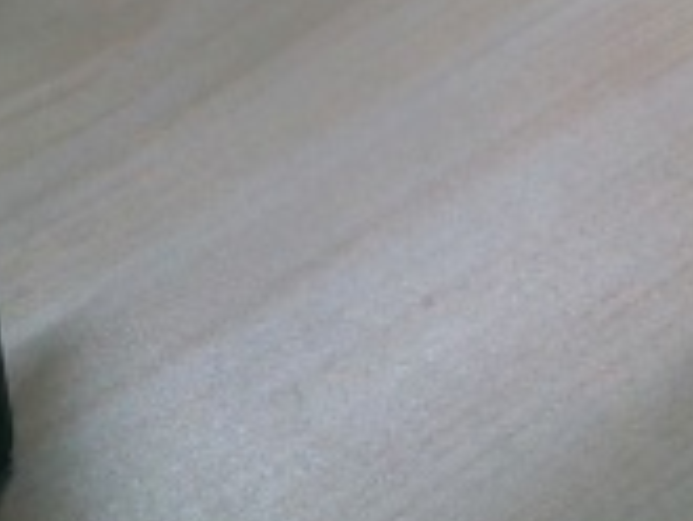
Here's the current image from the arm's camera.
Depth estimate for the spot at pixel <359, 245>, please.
Approx. 0.109 m.
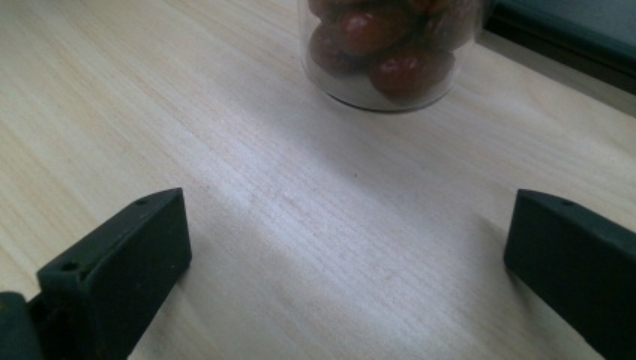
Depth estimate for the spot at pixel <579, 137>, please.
Approx. 0.116 m.
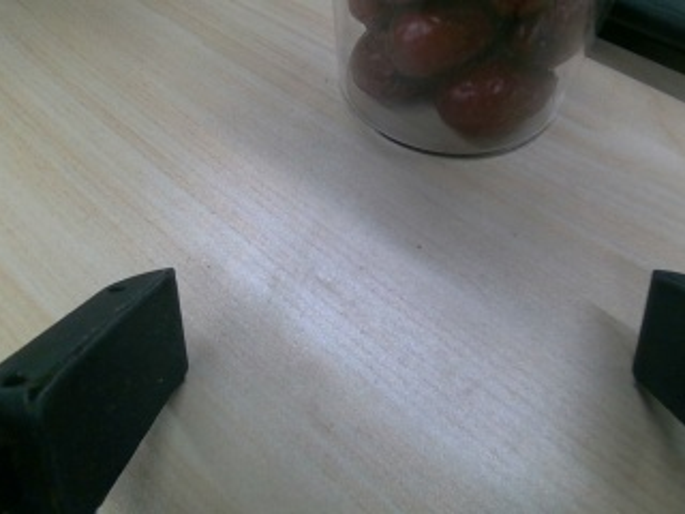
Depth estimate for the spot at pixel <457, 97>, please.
Approx. 0.105 m.
